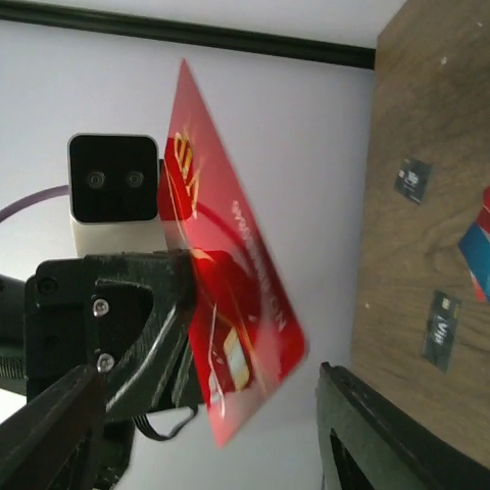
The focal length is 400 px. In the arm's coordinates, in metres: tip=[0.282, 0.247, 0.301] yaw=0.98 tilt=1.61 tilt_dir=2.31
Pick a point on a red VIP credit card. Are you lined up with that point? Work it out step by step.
Red VIP credit card: pixel (248, 342)
Spot straight below the gripper: (211, 388)
Error right in the picture ~ 0.019 m
Error up in the picture ~ -0.015 m, ignoring height (the point only appears above the landing spot because of the viewpoint)
Picture right, in the arm's axes = (cos(yaw), sin(yaw)) = (cos(0.98), sin(0.98)) = (0.557, 0.830)
Picture up, in the arm's axes = (-sin(yaw), cos(yaw)) = (-0.830, 0.557)
Move = error right * picture right + error up * picture up = 0.019 * (0.557, 0.830) + (-0.015) * (-0.830, 0.557) = (0.023, 0.007) m
Target = tip + move = (0.282, 0.247) + (0.023, 0.007) = (0.305, 0.254) m
Distance to move = sqrt(0.023**2 + 0.007**2) = 0.024 m
Lined up (within 0.02 m)? 0.024 >= 0.02, so no
